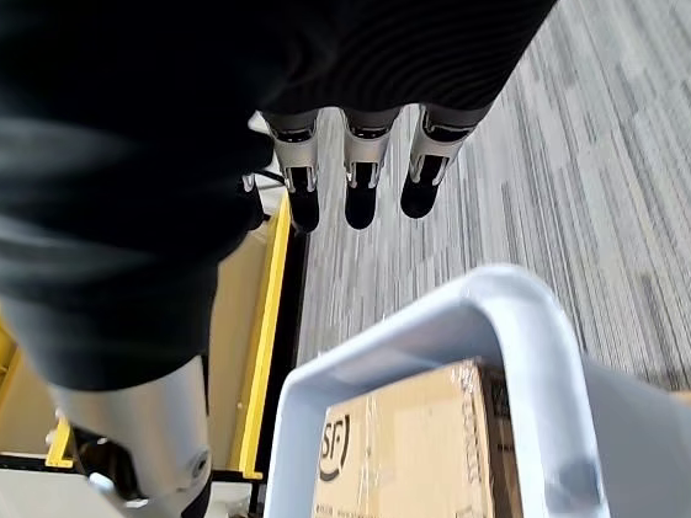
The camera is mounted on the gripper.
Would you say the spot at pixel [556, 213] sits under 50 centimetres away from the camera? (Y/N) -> N
